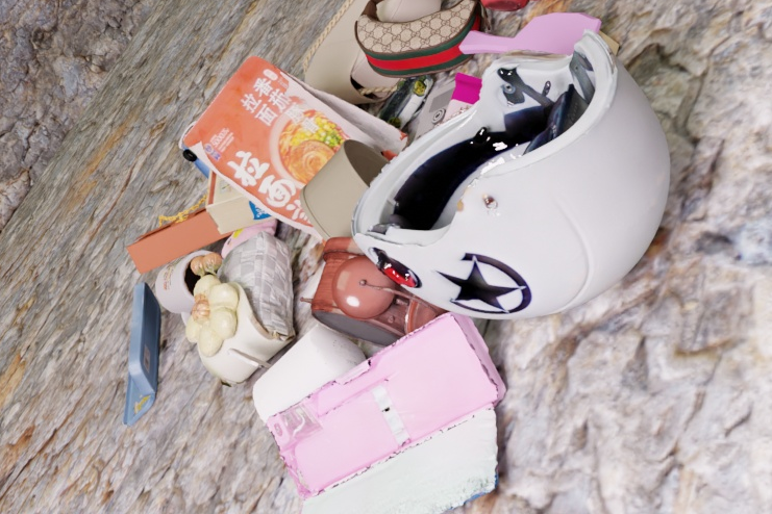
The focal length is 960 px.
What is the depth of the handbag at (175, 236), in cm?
139.9
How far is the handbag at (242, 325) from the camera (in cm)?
112.3
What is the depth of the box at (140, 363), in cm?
136.3
